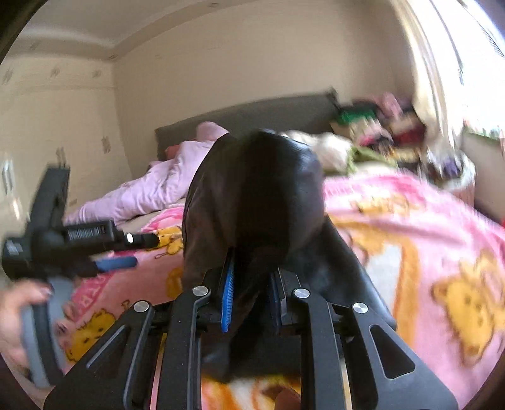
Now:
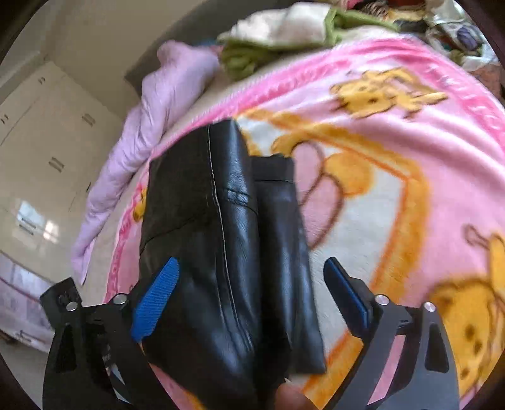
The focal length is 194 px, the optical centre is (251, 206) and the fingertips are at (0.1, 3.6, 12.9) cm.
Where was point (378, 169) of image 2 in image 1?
[387, 243]
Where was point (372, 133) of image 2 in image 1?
[381, 225]
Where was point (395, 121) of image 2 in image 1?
[395, 220]
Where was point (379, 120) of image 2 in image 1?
[385, 220]
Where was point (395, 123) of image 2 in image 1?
[395, 221]
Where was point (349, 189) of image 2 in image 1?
[371, 251]
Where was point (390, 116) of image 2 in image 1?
[391, 218]
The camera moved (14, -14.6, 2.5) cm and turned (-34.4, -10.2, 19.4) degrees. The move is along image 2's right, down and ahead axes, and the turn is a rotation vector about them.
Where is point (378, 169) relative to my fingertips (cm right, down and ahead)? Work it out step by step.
Same point in image 1: (387, 243)
Lens distortion: noticeable, but triangulation still works here
Without the rotation = (387, 243) rotated by (34.4, 10.2, -19.4) degrees = (460, 42)
Disparity in y = 42 − 169 = -127 px
Pixels from centre = 42 − 206 = -164 px
Depth = (focal length × move down − pixels from centre × move ahead) ÷ disparity = (194 × (-14.6) − (-164) × 2.5) ÷ (-127) = (-2832.4 − (-410)) ÷ (-127) = -2422.4 ÷ (-127) = 19.1 cm
Right of the camera ≈ 15.1 cm
Down from the camera ≈ -4.4 cm
Offset = (right, down, depth) − fingertips = (15.1, -4.4, 19.1) − (0.1, 3.6, 12.9) = (15.0, -8.0, 6.2) cm
Between the fingers? no
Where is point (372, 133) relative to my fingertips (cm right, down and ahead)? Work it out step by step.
Same point in image 1: (381, 225)
Lens distortion: noticeable, but triangulation still works here
Without the rotation = (381, 225) rotated by (34.4, 10.2, -19.4) degrees = (455, 15)
Disparity in y = 15 − 133 = -118 px
Pixels from centre = 15 − 206 = -191 px
Depth = (focal length × move down − pixels from centre × move ahead) ÷ disparity = (194 × (-14.6) − (-191) × 2.5) ÷ (-118) = (-2832.4 − (-477.5)) ÷ (-118) = -2354.9 ÷ (-118) = 20.0 cm
Right of the camera ≈ 15.5 cm
Down from the camera ≈ -9.4 cm
Offset = (right, down, depth) − fingertips = (15.5, -9.4, 20.0) − (0.1, 3.6, 12.9) = (15.4, -13.0, 7.1) cm
Between the fingers? no
